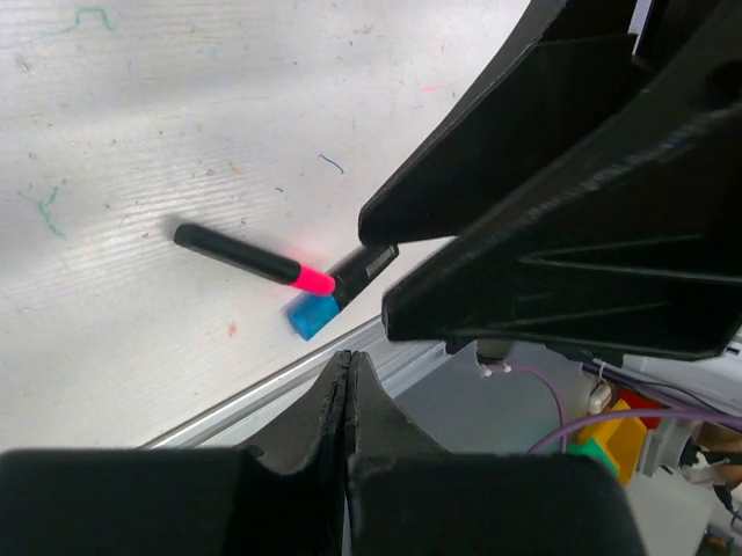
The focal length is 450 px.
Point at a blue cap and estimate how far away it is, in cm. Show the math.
Position in the image: (310, 312)
Endpoints: (294, 328), (328, 295)
Apparent span = √((328 − 294)² + (328 − 295)²) = 47 px
Actual span ≈ 3.3 cm
Distance from the camera = focal length × actual span ÷ apparent span = 450 × 3.3 ÷ 47 = 31.6 cm
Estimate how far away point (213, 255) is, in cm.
26.4
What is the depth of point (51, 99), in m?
0.200
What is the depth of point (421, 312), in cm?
10.9
